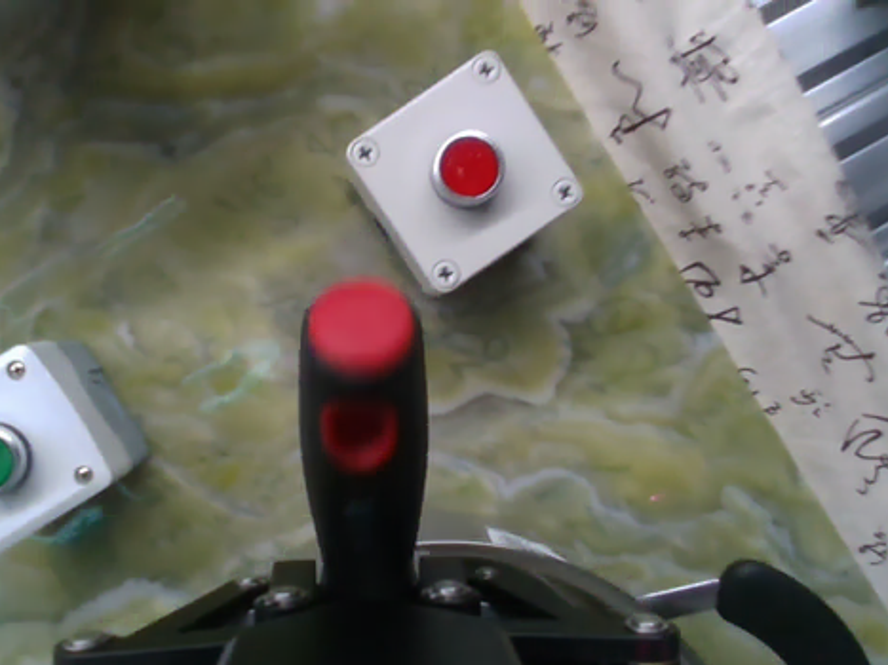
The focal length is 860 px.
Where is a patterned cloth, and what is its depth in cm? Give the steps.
Location: (757, 247)
Edges: (730, 355), (884, 268)
Size in pixels = √((884 − 730)² + (355 − 268)²) = 177 px
True size ≈ 8.5 cm
Distance = focal length × true size / size in pixels = 860 × 8.5 / 177 = 41.3 cm
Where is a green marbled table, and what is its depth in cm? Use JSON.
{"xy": [206, 227], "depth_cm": 43.0}
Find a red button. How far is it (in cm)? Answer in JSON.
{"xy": [466, 171], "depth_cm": 34.1}
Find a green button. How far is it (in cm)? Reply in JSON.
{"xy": [8, 456], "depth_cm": 34.8}
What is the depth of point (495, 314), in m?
0.437
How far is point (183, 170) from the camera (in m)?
0.428
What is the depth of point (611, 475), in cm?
44.2
